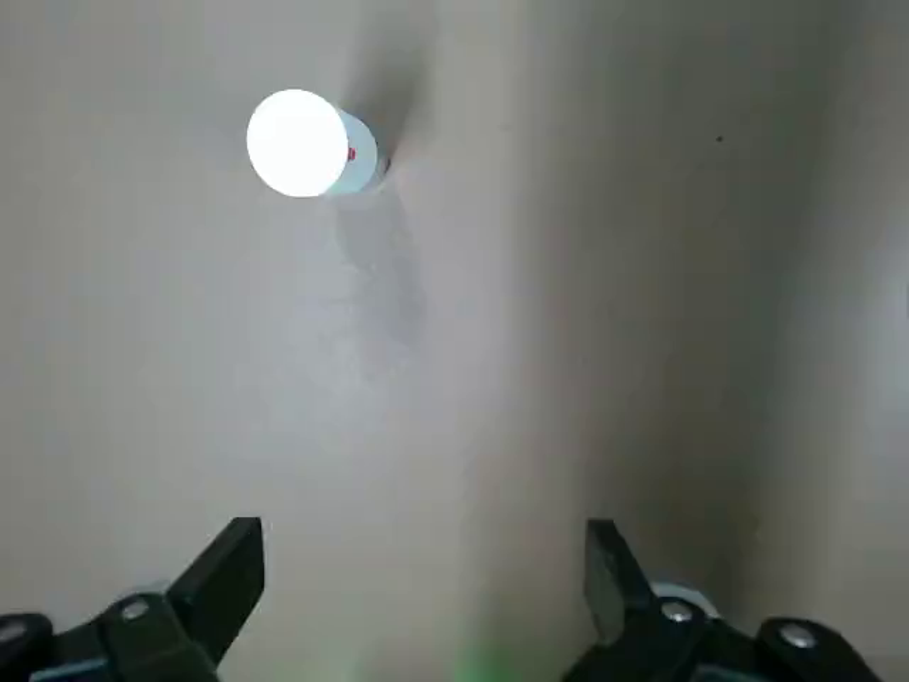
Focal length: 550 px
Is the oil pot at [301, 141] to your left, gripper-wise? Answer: Yep.
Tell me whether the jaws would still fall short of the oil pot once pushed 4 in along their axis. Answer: Yep.
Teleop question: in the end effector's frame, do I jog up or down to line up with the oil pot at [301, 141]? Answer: Up.
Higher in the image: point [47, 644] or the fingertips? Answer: The fingertips.
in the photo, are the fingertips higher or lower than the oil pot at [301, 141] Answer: Lower.
